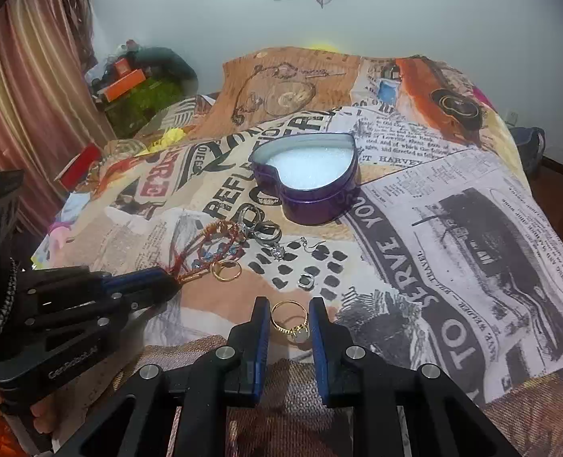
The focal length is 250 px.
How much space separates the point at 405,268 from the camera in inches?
5.81

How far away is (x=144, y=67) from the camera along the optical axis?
1.137 meters

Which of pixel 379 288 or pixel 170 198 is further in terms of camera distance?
pixel 170 198

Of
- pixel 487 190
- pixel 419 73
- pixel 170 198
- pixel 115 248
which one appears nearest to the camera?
pixel 487 190

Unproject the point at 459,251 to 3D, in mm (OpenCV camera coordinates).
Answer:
(128, 14, 144)

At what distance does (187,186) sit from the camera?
10.29 inches

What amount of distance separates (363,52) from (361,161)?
126.8 centimetres

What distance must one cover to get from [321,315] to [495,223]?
174 millimetres

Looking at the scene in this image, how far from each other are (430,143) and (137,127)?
1697 millimetres

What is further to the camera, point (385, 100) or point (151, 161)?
point (385, 100)

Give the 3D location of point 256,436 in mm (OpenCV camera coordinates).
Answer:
(-11, 84, 74)

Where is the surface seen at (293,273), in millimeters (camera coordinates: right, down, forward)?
(8, 30, 163)

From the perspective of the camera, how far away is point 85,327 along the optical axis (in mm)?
88

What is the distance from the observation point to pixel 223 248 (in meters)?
0.185

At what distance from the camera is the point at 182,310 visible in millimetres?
142

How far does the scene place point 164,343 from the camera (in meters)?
0.119

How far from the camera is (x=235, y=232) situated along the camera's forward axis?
0.654ft

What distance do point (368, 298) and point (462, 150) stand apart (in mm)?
228

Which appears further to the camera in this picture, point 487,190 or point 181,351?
point 487,190

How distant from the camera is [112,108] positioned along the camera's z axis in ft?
4.061

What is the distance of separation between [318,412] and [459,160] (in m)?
0.272

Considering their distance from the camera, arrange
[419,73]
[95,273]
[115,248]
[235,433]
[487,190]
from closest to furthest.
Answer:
[235,433]
[95,273]
[487,190]
[115,248]
[419,73]

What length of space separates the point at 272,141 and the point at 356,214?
0.368 feet
